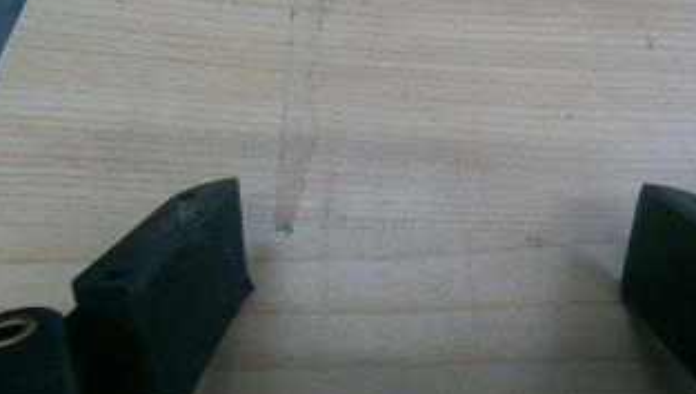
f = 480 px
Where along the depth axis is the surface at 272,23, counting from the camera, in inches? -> 5.4in, roughly.
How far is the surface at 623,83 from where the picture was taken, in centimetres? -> Roughly 12.0cm.
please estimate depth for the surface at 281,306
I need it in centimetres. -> The camera is 10.1cm from the surface at 281,306.
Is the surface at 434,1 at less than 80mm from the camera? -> no
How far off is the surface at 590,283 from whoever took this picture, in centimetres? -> Maybe 9.8cm.
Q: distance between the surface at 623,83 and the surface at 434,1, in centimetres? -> Around 5.7cm, point to point.
